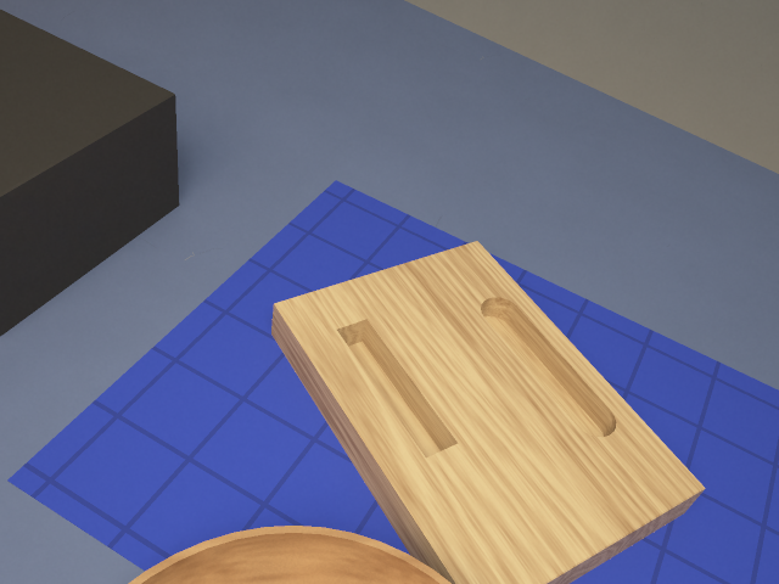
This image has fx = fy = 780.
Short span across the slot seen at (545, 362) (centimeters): 2 centimetres
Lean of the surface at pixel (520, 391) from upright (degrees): 90 degrees
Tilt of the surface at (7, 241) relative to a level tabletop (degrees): 90 degrees
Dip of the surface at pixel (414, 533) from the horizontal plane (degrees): 89 degrees
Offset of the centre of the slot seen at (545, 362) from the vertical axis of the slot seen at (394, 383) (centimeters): 7 centimetres
